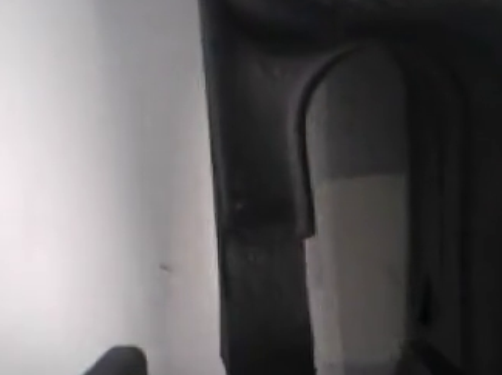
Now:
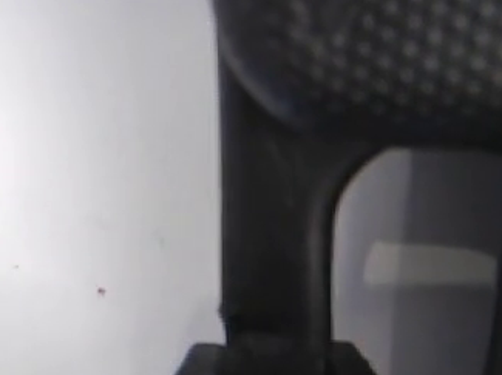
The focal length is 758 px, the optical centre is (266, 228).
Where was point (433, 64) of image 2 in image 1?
moved
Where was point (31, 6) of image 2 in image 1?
out of view
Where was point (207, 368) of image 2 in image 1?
on the gripper
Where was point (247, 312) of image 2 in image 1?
moved
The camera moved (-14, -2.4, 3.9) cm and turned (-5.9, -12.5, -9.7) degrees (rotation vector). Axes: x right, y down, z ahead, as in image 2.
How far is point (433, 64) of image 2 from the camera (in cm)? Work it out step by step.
Match in image 1: it moved, so can't triangulate
Depth by eye ≈ 6.4 cm
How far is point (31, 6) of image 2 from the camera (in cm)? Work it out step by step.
Match in image 1: out of view, so can't triangulate
Depth by eye ≈ 12.6 cm
